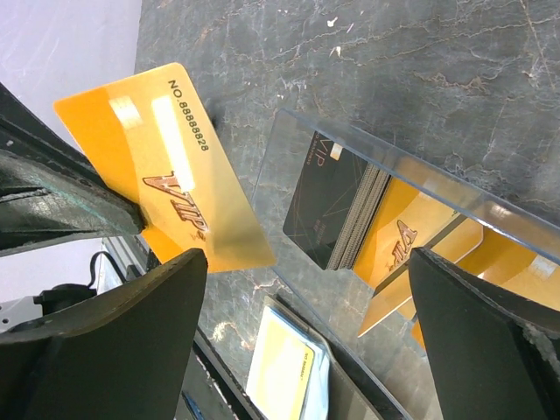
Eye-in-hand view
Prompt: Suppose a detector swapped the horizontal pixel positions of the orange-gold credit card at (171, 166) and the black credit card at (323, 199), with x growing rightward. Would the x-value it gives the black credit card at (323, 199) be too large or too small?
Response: Too small.

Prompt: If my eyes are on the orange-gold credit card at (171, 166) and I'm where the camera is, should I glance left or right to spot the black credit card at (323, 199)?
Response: Right.

